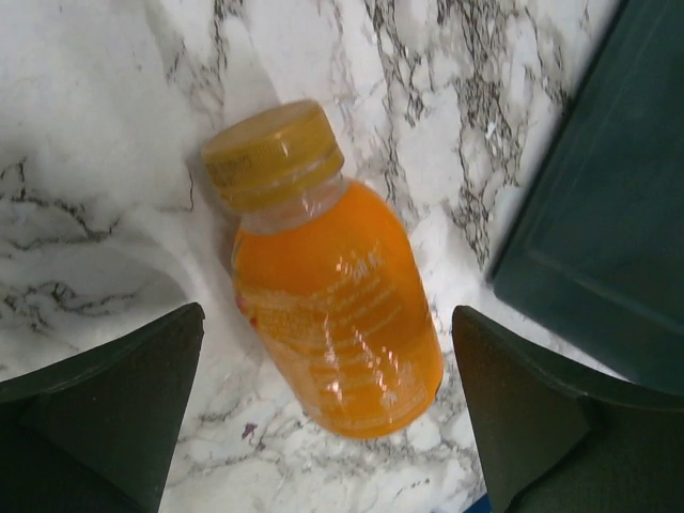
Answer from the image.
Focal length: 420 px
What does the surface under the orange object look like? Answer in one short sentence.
It is a white marble-patterned surface with dark veins.
Find the distance between the surface at (296, 338) and the camera. I need it in cm.
13.4
From the camera, how far is the surface at (171, 125)? I need it in cm.
12.9
Tell me how far into the scene the orange bottle at (337, 331) sits, measured from the camera. I need it in cm.
12.9
Does the surface at (597, 361) fall at a range of less than 10 cm from the camera? (yes/no)
No.
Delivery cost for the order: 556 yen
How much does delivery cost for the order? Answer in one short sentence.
Delivery costs 556 yen.
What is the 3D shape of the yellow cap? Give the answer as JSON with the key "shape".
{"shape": "cylinder"}
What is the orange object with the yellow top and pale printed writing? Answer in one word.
Bottle
